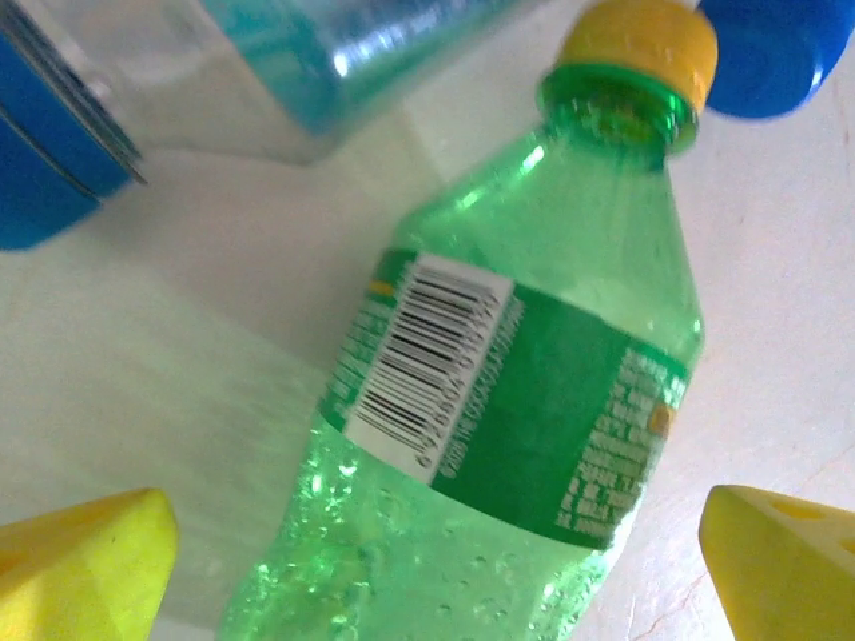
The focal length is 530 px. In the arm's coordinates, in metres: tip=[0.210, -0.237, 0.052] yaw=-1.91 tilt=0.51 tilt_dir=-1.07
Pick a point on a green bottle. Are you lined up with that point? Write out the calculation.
Green bottle: at (535, 399)
Where the gripper would land: (384, 453)
Offset right in the picture ≈ 0.008 m
Offset up in the picture ≈ 0.024 m
Picture right, in the arm's axes = (cos(yaw), sin(yaw)) = (cos(-1.91), sin(-1.91)) = (-0.333, -0.943)
Picture up, in the arm's axes = (-sin(yaw), cos(yaw)) = (0.943, -0.333)
Move = offset right × picture right + offset up × picture up = 0.008 × (-0.333, -0.943) + 0.024 × (0.943, -0.333) = (0.020, -0.016) m
Target = tip + move = (0.210, -0.237) + (0.020, -0.016) = (0.230, -0.253) m
Length of the move = √(0.020² + (-0.016)²) = 0.026 m
Lined up (within 0.02 m)? 0.026 ≥ 0.02, so no
